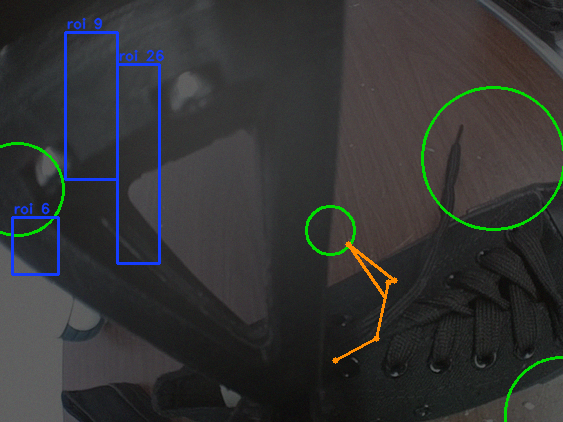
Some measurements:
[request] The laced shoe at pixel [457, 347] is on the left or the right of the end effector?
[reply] Right
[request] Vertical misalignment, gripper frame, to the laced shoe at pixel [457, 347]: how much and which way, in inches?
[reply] 0.5 inches up
